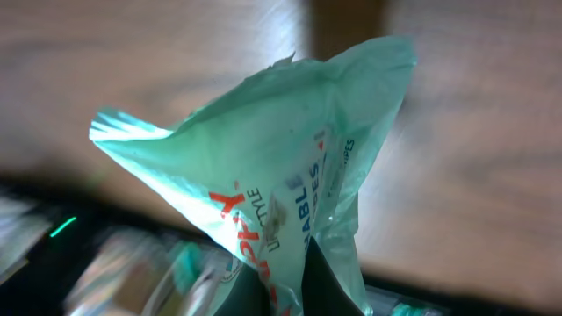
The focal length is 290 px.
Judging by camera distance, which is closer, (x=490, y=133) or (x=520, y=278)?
(x=490, y=133)

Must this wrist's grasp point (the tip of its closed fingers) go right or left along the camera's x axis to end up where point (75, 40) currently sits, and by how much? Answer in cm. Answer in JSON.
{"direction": "left", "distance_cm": 11.3}

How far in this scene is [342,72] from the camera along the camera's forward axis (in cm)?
10.5

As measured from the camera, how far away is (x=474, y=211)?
6.76 inches

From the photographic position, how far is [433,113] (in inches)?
5.21

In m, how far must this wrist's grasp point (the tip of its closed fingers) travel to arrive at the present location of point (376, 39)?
0.092

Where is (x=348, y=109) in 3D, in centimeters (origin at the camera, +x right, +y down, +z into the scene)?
(2.6, -1.8, 10.6)

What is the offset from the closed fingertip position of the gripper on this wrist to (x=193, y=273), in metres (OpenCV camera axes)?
(-0.091, 0.091, 0.211)

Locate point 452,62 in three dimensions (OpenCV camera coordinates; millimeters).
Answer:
(70, -38, 114)

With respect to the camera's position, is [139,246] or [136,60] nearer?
[136,60]

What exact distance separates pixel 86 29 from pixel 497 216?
0.842 feet

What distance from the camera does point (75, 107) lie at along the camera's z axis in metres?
0.204

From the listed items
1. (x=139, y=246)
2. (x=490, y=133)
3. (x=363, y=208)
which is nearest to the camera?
(x=490, y=133)

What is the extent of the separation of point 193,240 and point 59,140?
16.4 centimetres

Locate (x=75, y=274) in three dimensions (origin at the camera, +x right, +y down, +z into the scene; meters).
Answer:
(-0.219, 0.127, 0.304)

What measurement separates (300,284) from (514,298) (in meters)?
0.275

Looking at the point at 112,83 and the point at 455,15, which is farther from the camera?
the point at 112,83

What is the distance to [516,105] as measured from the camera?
119 mm

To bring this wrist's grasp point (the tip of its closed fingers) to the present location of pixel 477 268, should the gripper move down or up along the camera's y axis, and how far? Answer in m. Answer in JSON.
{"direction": "down", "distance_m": 0.051}

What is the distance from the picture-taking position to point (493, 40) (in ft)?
0.342

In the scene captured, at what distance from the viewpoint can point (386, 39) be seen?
0.111 m

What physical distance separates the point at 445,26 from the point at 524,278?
212 mm

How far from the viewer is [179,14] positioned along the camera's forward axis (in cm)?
13.0

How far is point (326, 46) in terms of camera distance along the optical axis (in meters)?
0.123

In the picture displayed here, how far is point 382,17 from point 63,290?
1.230 feet

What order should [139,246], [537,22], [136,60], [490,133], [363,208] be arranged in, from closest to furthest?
1. [537,22]
2. [490,133]
3. [136,60]
4. [363,208]
5. [139,246]

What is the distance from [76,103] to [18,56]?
40mm
